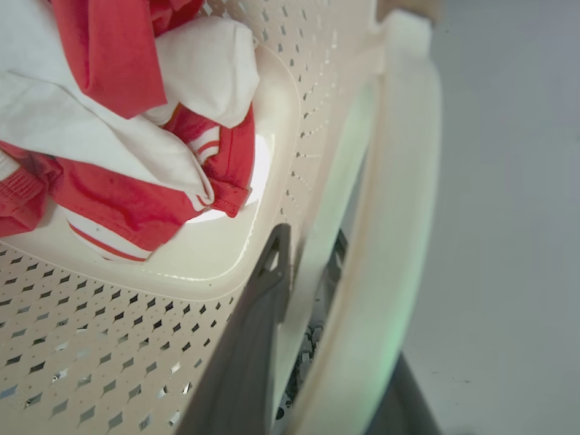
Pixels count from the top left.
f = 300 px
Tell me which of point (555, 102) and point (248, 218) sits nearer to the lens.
Point (248, 218) is closest.
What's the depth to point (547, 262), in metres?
Its depth is about 0.472 m.
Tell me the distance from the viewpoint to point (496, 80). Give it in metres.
Roughly 0.411 m.
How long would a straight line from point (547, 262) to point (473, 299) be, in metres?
Best guess: 0.133 m.
